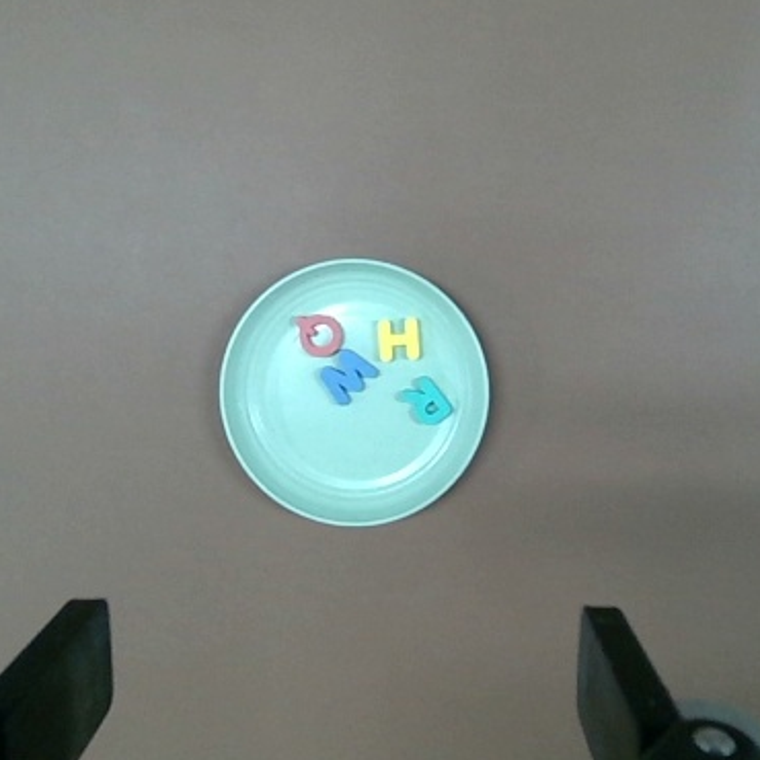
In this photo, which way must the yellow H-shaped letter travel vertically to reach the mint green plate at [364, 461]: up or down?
down

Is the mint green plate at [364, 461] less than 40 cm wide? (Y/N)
Y

